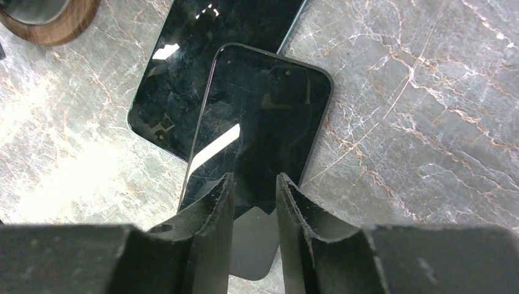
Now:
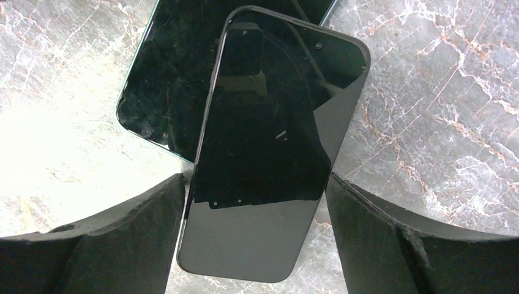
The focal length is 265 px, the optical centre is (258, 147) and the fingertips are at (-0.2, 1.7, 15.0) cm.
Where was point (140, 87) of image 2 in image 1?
[144, 99]
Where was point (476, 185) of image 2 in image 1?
[444, 193]
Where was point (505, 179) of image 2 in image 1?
[474, 188]
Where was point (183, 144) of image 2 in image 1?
[174, 144]
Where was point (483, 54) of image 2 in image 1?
[432, 68]
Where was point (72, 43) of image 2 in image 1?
[104, 70]
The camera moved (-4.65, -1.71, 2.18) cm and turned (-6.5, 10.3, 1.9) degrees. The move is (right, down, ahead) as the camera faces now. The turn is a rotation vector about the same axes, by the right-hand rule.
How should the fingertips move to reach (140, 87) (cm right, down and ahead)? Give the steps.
Same point in image 1: (144, 99)
Lens distortion: small
Corrected for the turn = (144, 99) rotated by (6.5, -10.3, -1.9) degrees = (75, 65)
Disparity in x = 75 - 140 = -65 px
Pixels from centre = 75 - 258 = -183 px
Depth = (focal length * move right - pixels from centre * move ahead) / disparity = (265 * (-4.65) - (-183) * 2.18) / (-65) = (-1232.25 - (-398.94)) / (-65) = -833.31 / (-65) = 12.8 cm
Right of the camera = (x - centre x) * depth / focal length = (140 - 258) * 12.8 / 265 = -5.7 cm
Down from the camera = (y - centre y) * depth / focal length = (87 - 147) * 12.8 / 265 = -2.9 cm
From the fingertips = (right, down, depth) - fingertips = (-5.7, -2.9, 12.8) - (-0.2, 1.7, 15.0) = (-5.5, -4.6, -2.2) cm
Would the fingertips close on that exact spot? no
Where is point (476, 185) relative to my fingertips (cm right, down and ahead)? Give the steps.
Same point in image 1: (444, 193)
Lens distortion: small
Corrected for the turn = (444, 193) rotated by (6.5, -10.3, -1.9) degrees = (379, 155)
Disparity in x = 379 - 476 = -97 px
Pixels from centre = 379 - 258 = 121 px
Depth = (focal length * move right - pixels from centre * move ahead) / disparity = (265 * (-4.65) - 121 * 2.18) / (-97) = (-1232.25 - 263.78) / (-97) = -1496.03 / (-97) = 15.4 cm
Right of the camera = (x - centre x) * depth / focal length = (476 - 258) * 15.4 / 265 = 12.7 cm
Down from the camera = (y - centre y) * depth / focal length = (185 - 147) * 15.4 / 265 = 2.2 cm
From the fingertips = (right, down, depth) - fingertips = (12.7, 2.2, 15.4) - (-0.2, 1.7, 15.0) = (12.9, 0.5, 0.4) cm
Would the fingertips close on that exact spot? no
